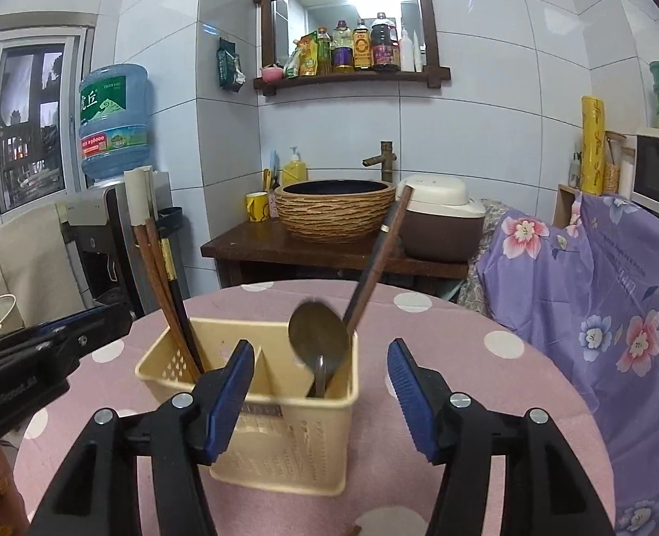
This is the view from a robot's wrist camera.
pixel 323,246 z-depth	801 millimetres.
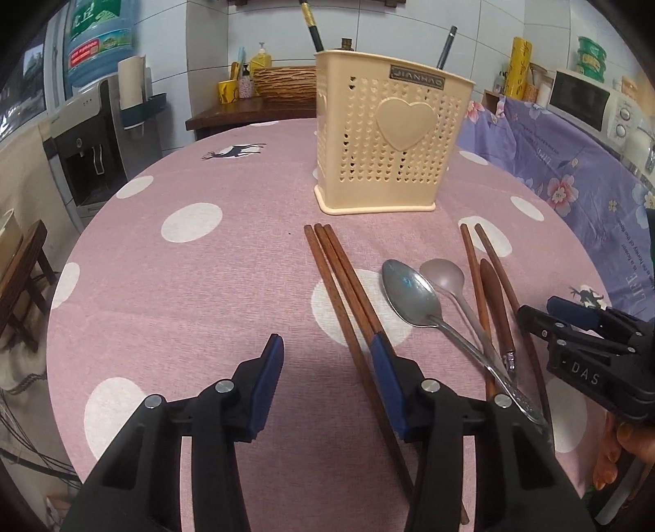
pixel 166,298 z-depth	166 millimetres.
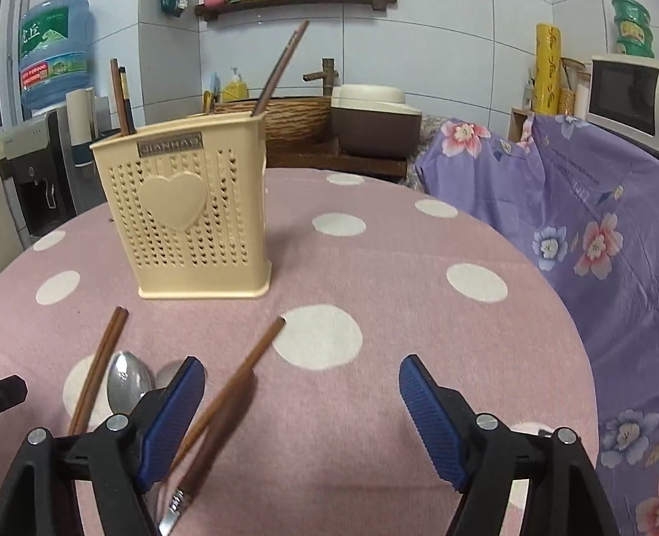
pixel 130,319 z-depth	238 millimetres.
